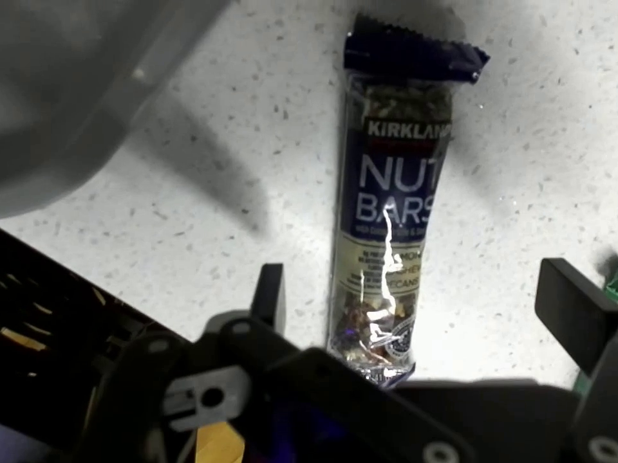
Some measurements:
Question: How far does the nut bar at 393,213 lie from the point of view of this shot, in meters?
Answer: 0.166 m

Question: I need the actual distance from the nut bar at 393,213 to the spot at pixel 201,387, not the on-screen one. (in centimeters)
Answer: 9.3 cm

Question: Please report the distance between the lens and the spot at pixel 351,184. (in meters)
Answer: 0.167 m

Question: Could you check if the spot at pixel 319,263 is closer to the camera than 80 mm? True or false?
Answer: false

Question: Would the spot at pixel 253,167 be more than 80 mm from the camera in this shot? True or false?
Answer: true

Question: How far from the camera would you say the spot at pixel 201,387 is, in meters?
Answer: 0.101 m

